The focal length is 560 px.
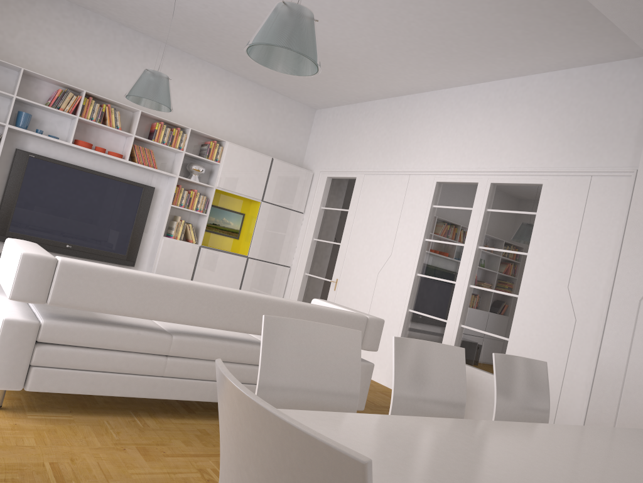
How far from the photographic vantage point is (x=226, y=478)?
42.0 inches

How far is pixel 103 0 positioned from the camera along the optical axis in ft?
21.0

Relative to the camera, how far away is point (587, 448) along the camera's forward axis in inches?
82.3

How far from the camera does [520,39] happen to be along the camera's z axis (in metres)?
4.93

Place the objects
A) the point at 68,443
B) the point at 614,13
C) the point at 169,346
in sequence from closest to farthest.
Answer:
the point at 68,443 < the point at 169,346 < the point at 614,13

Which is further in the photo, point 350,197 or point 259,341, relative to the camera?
point 350,197

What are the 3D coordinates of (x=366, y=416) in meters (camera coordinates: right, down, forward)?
(0.14, 0.59, 1.76)

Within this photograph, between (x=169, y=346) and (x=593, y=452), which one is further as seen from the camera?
(x=169, y=346)

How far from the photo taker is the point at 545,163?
5.24 m

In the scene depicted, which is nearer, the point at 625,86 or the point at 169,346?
the point at 169,346

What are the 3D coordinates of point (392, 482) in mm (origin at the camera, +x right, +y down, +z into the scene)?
(159, 562, 1238)

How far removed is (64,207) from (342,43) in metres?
3.82

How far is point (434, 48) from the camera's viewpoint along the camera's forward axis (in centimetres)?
554

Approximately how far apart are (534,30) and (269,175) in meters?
4.27

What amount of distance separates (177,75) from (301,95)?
179 centimetres

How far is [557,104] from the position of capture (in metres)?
5.29

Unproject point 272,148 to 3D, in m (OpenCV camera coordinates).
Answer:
(-0.74, -1.24, 8.43)

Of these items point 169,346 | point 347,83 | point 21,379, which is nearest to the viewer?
point 21,379

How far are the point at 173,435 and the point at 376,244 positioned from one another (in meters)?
4.14

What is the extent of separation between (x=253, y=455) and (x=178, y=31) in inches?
265

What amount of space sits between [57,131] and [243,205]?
2630mm

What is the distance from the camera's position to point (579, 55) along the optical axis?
4956 mm

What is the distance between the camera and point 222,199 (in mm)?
7950
